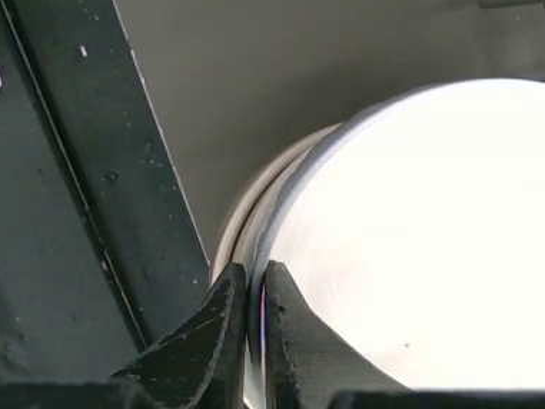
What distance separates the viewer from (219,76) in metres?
0.226

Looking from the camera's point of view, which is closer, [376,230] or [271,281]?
[271,281]

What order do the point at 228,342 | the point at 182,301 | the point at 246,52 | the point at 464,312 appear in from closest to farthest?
the point at 228,342 < the point at 464,312 < the point at 246,52 < the point at 182,301

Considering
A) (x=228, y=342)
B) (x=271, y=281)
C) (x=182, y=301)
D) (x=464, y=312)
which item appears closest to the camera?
(x=228, y=342)

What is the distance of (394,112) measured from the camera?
14.9 centimetres

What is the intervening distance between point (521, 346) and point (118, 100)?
17.7 centimetres

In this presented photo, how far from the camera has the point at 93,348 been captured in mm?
236

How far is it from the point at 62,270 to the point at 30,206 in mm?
29

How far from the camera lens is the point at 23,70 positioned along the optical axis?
0.209 metres

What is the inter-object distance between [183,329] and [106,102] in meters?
0.159

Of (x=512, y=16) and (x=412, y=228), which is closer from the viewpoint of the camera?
(x=412, y=228)

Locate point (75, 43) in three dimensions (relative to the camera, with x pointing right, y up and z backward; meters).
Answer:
(-0.080, 0.065, -0.224)

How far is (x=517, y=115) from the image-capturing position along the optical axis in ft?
0.492

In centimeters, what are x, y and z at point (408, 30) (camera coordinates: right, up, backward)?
(5.9, 7.6, -24.2)

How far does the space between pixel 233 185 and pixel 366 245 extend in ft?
0.263

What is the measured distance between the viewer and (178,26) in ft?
0.712

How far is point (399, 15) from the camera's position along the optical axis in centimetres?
23.9

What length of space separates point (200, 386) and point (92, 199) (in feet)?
0.597

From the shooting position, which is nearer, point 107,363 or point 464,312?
point 464,312

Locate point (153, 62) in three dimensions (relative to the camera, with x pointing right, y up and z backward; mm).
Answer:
(-46, 55, -217)

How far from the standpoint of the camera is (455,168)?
0.164 metres

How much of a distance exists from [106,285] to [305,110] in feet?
0.364

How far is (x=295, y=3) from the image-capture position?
8.94 inches
